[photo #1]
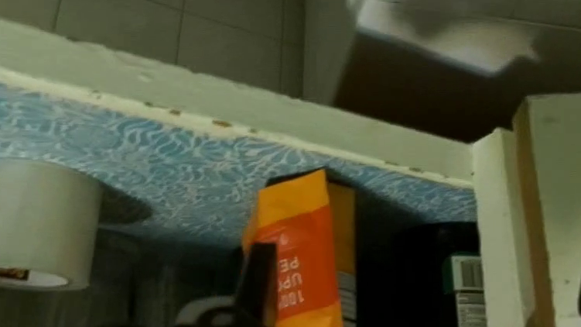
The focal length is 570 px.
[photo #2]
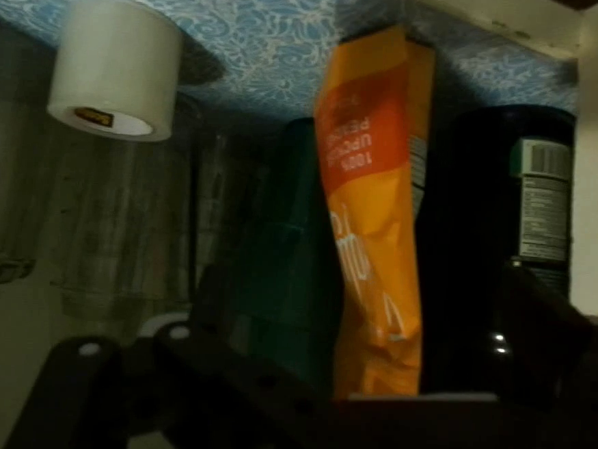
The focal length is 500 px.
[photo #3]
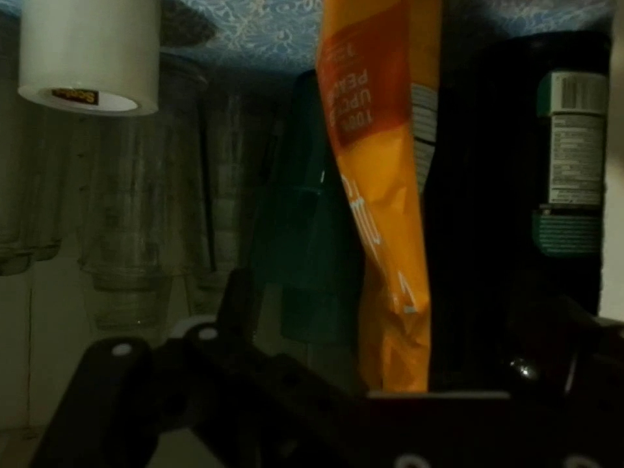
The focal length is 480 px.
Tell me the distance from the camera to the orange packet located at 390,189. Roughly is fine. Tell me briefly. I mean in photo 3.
Depth: 19 centimetres.
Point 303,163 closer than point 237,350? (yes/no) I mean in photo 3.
no
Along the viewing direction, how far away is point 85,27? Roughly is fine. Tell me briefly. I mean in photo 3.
Looks like 19 centimetres.
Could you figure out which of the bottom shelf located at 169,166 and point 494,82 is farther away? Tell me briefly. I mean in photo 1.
That would be point 494,82.
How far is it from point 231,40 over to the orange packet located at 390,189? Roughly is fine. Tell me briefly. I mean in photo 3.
The distance is about 14 centimetres.
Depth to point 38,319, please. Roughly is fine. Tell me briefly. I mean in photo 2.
It's 40 centimetres away.
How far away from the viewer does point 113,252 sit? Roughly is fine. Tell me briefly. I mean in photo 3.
About 35 centimetres from the camera.
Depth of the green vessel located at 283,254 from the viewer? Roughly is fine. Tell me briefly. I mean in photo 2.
I'd say 32 centimetres.
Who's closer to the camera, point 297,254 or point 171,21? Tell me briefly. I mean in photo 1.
Point 297,254, it seems.
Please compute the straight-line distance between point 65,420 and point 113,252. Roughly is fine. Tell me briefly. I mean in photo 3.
Straight line: 29 centimetres.
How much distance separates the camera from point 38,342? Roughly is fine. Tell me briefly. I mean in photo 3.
Depth: 39 centimetres.
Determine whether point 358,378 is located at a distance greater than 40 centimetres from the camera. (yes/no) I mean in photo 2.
no
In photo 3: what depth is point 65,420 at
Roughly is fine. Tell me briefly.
Around 8 centimetres.
